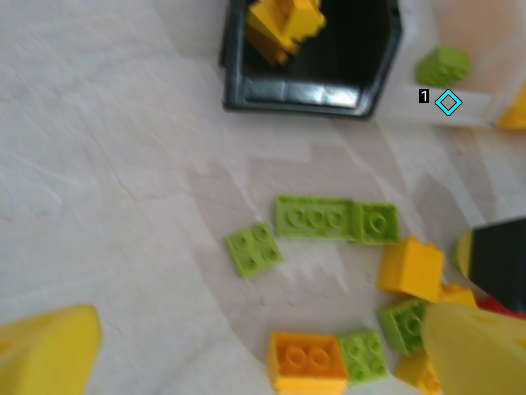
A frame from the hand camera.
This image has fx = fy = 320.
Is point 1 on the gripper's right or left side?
The lateral correction needed for point 1 is to the right.

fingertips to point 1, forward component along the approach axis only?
The along-axis distance from the fingertips to point 1 works out to 204 mm.

